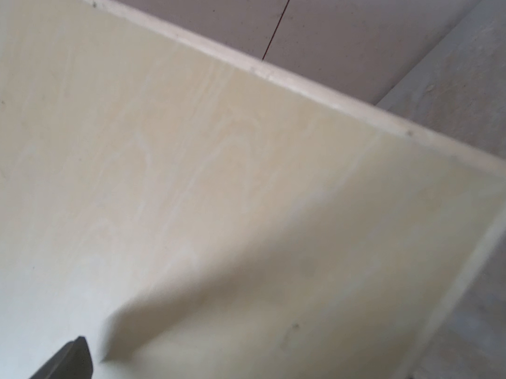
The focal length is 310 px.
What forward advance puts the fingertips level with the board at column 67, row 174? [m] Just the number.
0.019
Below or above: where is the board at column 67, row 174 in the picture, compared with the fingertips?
above
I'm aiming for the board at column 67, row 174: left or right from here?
left
